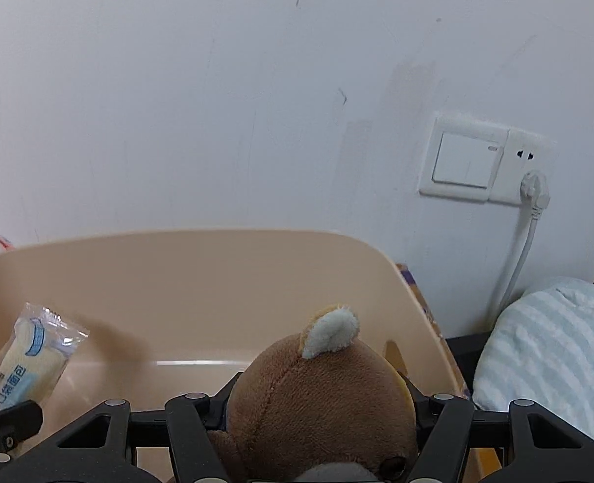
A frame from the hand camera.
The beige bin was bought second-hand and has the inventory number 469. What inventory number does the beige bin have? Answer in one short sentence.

The beige bin's inventory number is 469.

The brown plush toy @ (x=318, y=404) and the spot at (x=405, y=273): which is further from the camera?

spot at (x=405, y=273)

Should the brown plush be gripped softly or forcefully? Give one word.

Softly

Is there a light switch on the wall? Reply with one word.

Yes

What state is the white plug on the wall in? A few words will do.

Plugged into the socket

